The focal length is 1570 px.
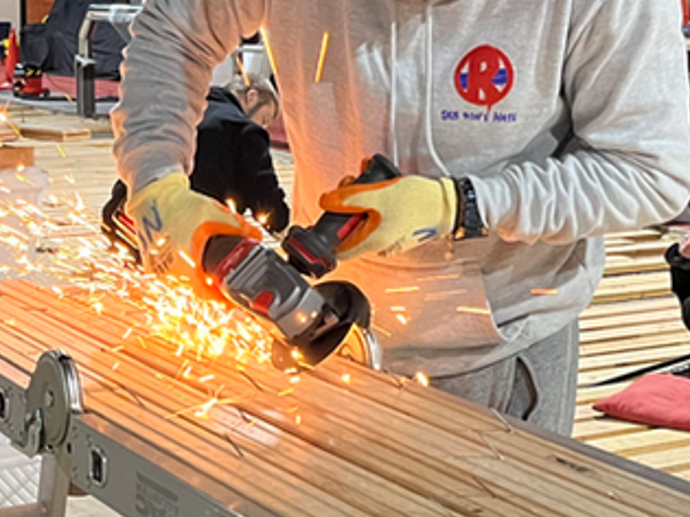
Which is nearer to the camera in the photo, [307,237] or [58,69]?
[307,237]

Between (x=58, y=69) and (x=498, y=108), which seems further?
(x=58, y=69)

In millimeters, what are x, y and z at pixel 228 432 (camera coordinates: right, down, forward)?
(-112, 168, 1518)

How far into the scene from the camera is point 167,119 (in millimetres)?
2077

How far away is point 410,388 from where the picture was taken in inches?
67.9

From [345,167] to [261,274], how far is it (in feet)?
1.31

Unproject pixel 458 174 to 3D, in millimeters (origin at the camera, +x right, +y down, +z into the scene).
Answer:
(139, -103, 1907)

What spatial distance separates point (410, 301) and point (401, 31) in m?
0.33

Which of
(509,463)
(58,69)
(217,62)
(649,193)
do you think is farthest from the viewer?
(58,69)

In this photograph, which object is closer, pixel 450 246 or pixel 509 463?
pixel 509 463

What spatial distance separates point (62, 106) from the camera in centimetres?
1494

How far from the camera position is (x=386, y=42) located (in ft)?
6.20

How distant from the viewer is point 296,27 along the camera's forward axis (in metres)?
1.98

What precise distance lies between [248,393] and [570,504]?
1.55 feet

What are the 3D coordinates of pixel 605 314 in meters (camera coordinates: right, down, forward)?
(1.03, 0.22, 6.17)

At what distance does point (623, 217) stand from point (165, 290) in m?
0.66

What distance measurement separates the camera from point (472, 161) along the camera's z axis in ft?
6.23

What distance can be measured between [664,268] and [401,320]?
5312mm

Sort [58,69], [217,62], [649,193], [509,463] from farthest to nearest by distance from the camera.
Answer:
[58,69]
[217,62]
[649,193]
[509,463]

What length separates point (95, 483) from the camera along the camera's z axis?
1517 mm

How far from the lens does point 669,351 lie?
18.1ft

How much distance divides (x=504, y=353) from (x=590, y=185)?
0.90ft

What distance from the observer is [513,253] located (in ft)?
6.39
